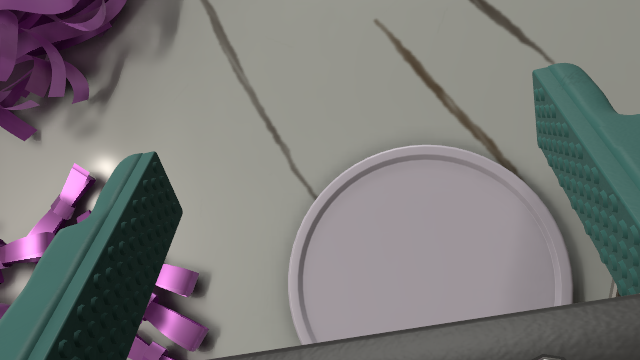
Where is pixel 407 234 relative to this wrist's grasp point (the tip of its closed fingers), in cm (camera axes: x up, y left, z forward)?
(-3.3, -3.4, 12.4)

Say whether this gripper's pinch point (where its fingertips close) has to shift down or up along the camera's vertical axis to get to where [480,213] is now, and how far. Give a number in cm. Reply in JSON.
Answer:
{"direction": "down", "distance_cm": 2.3}

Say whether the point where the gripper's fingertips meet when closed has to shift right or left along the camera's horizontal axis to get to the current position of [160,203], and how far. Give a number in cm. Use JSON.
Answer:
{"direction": "left", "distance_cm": 4.5}

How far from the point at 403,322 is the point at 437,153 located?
0.078 m

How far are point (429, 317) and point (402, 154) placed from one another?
0.244 ft

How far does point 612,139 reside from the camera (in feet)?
0.350

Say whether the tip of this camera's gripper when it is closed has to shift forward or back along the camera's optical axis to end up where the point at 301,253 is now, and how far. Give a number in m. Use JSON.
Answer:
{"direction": "forward", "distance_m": 0.130}

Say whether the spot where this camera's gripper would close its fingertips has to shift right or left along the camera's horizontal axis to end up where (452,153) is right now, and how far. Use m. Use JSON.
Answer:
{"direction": "right", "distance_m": 0.055}

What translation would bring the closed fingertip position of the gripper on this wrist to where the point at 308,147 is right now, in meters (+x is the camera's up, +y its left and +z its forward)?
(0.008, 0.012, 0.150)

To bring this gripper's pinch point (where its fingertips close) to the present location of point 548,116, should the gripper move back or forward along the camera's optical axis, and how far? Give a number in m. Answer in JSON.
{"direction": "back", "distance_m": 0.022}

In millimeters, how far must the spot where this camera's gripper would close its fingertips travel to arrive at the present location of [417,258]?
133

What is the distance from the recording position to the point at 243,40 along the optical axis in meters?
0.324

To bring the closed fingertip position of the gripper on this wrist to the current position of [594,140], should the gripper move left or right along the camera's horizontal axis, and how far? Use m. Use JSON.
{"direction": "right", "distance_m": 0.044}

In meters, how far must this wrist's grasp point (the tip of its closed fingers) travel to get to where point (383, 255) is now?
0.133

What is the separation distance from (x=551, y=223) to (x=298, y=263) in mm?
113

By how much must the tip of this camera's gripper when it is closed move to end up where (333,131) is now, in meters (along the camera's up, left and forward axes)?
(0.016, -0.001, 0.149)

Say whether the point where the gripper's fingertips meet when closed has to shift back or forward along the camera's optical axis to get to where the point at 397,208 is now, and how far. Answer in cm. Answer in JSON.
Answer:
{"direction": "forward", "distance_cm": 12.7}

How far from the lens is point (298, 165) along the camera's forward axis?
302 millimetres

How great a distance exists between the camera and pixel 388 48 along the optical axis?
30.5cm

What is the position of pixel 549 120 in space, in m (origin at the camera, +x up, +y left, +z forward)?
(0.013, -0.050, 0.132)
